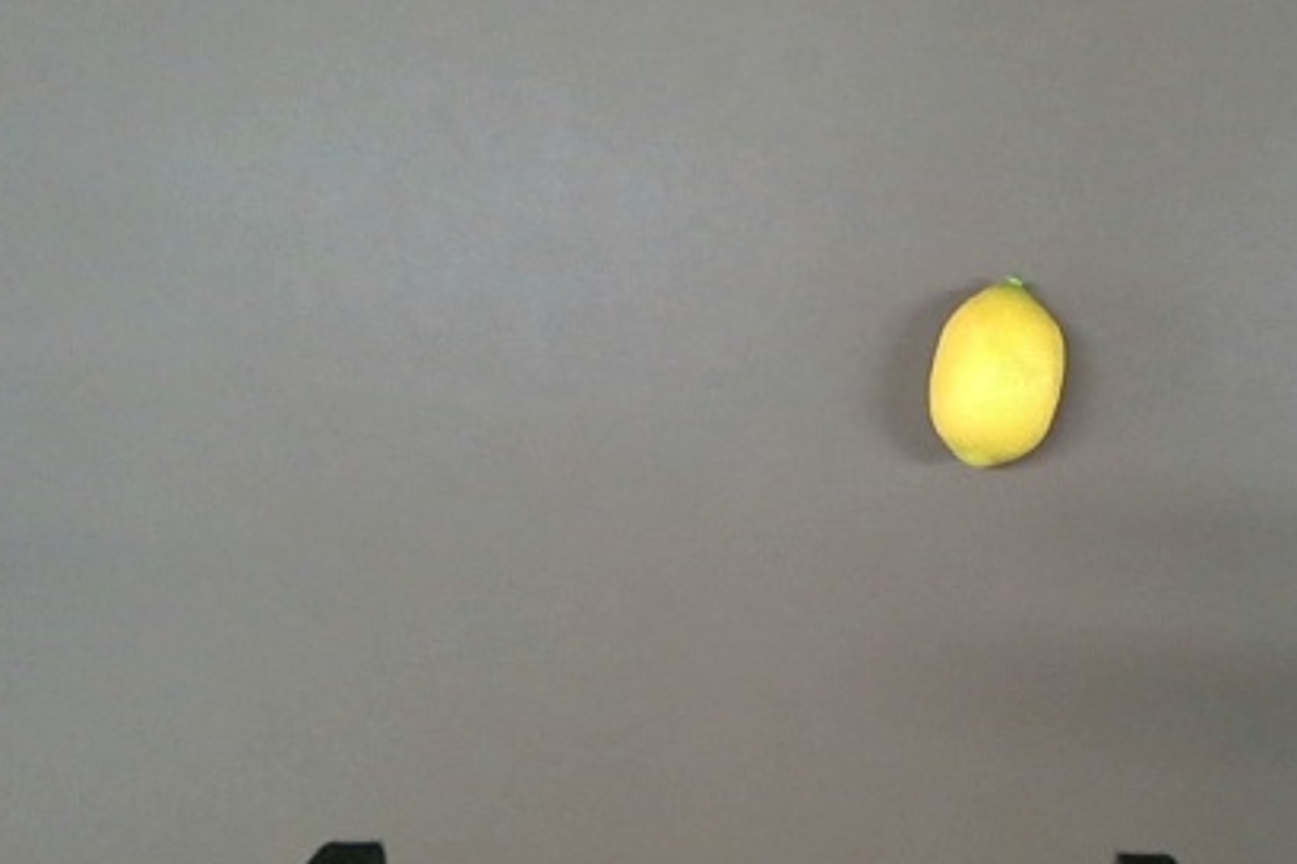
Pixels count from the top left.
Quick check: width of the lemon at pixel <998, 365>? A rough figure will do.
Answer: 0.06m
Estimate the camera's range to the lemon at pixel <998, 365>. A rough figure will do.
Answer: 0.57m
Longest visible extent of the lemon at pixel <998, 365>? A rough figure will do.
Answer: 0.09m
